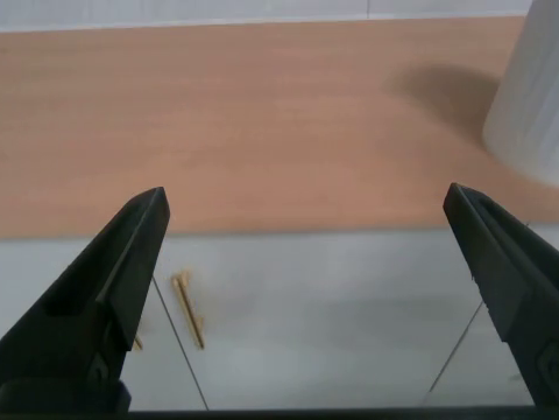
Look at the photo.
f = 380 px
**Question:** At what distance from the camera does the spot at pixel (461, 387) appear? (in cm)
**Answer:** Around 70.9 centimeters.

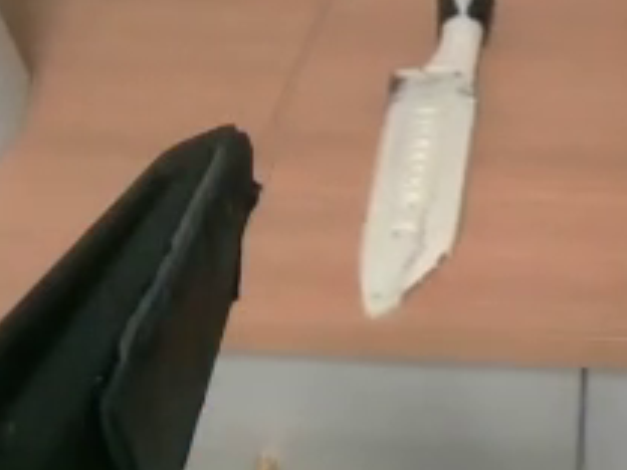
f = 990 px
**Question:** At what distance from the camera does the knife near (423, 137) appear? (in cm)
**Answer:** Around 46.6 centimeters.

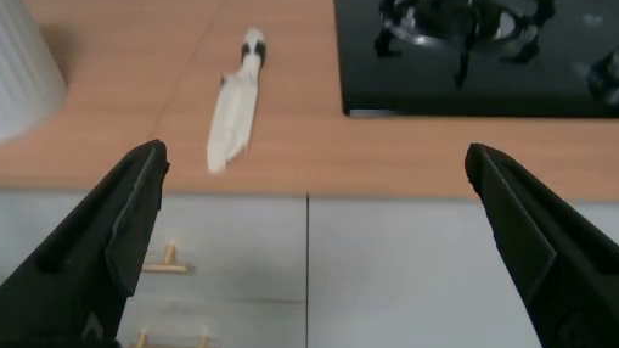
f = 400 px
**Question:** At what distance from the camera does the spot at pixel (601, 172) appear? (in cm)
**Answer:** Around 39.0 centimeters.

